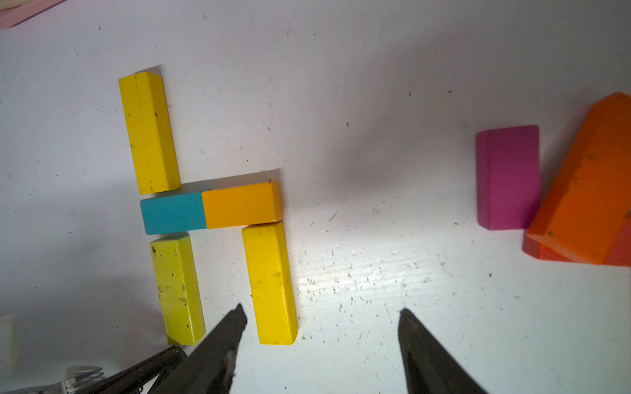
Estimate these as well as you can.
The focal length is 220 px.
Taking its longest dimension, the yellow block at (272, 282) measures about nine centimetres.
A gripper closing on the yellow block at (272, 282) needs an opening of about three centimetres.
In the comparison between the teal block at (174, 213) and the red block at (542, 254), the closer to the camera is the red block.
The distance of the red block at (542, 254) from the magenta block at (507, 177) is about five centimetres.
